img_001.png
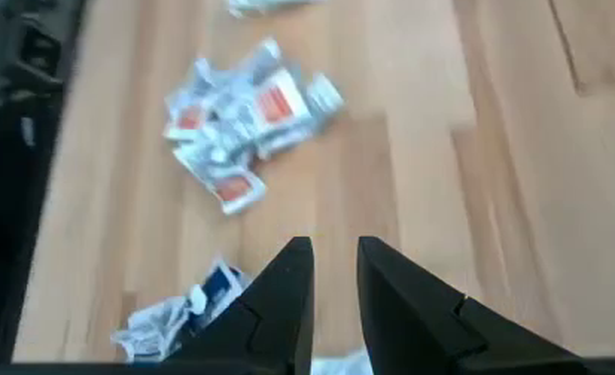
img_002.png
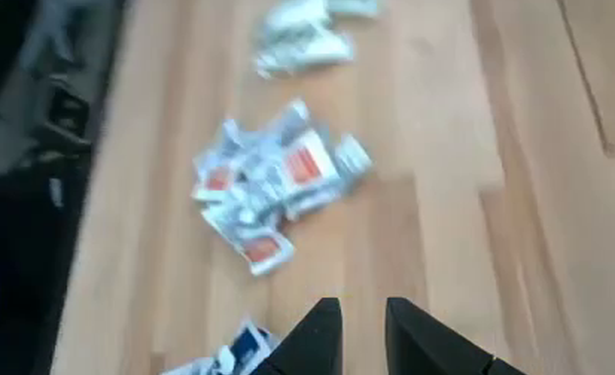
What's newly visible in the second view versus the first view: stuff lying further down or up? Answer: Up
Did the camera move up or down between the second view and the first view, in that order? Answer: Down
